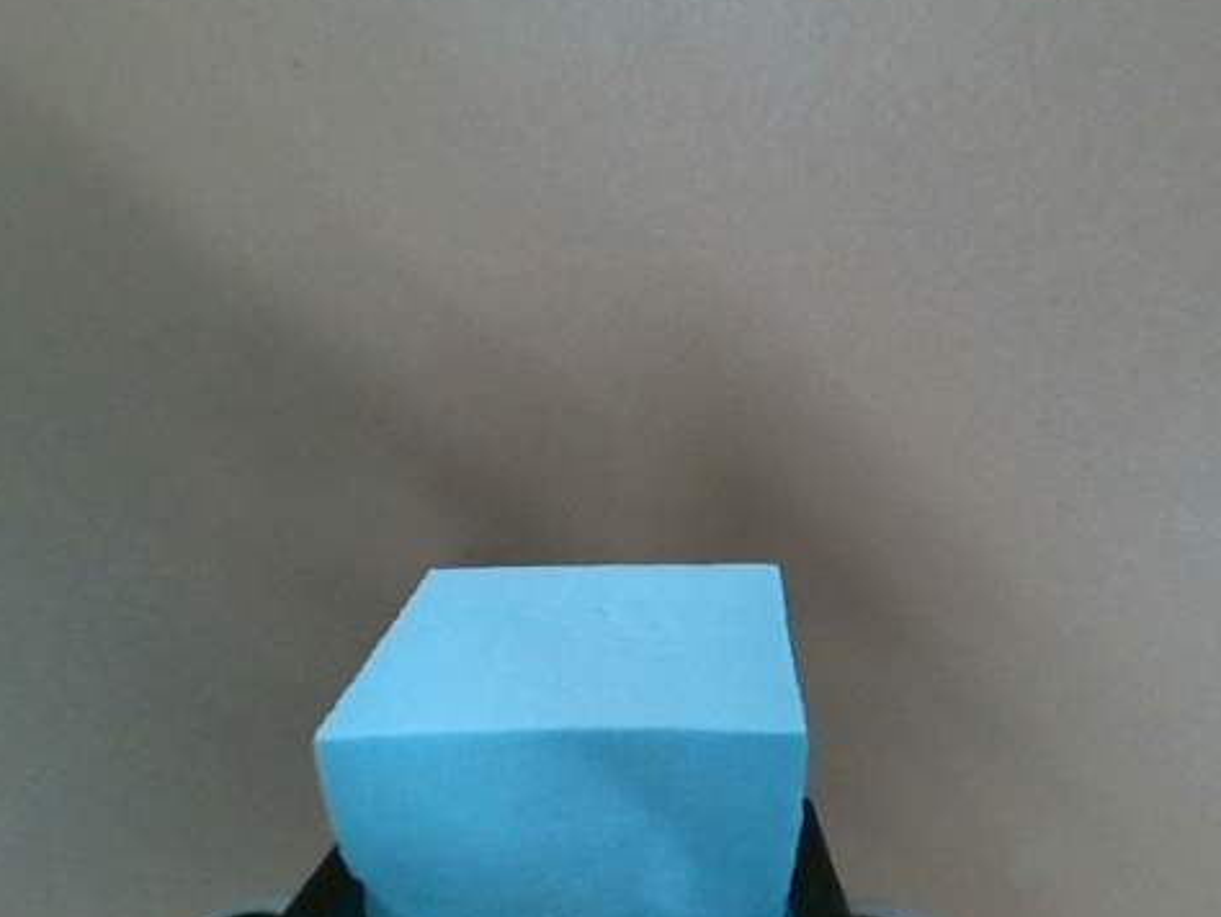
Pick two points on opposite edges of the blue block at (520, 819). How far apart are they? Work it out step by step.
Physical size ≈ 5.8 cm
Opposite edges: (331, 819), (799, 819)
Apparent size = 799 - 331 = 468 px
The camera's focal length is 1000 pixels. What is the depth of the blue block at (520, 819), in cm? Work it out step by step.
Depth = focal length * physical size / apparent size = 1000 * 5.8 / 468 = 12.4 cm
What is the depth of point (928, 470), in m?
0.22
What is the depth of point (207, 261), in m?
0.21
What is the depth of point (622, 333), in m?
0.21
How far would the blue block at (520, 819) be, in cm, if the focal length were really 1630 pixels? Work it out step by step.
Depth = focal length * physical size / apparent size = 1630 * 5.8 / 468 = 20.2 cm
